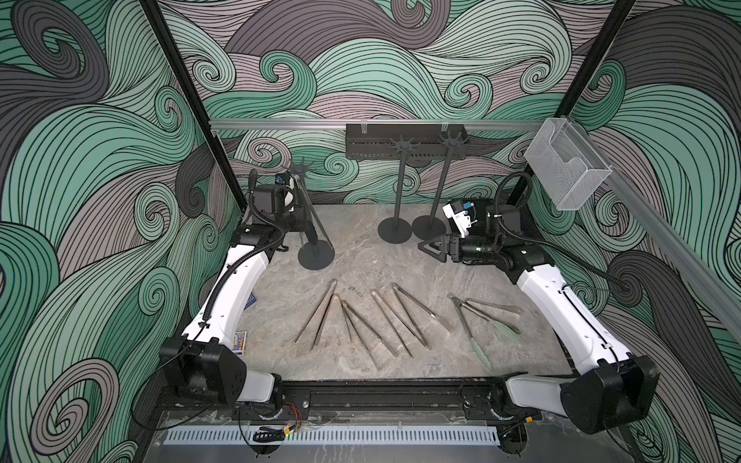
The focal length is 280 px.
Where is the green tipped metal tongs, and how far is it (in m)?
(506, 332), 0.864 m
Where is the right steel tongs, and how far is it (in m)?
(376, 303), 0.942 m
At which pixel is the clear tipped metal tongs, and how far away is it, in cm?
(489, 305), 93.9 cm
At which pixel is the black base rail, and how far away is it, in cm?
(462, 400), 75.1 cm
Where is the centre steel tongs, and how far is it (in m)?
(357, 325), 0.896 m
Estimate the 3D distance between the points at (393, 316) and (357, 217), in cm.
45.6
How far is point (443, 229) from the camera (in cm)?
114.8
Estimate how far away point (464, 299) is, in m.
0.949
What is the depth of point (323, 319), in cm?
89.9
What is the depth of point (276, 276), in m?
1.013
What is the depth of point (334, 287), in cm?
97.5
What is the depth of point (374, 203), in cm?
127.3
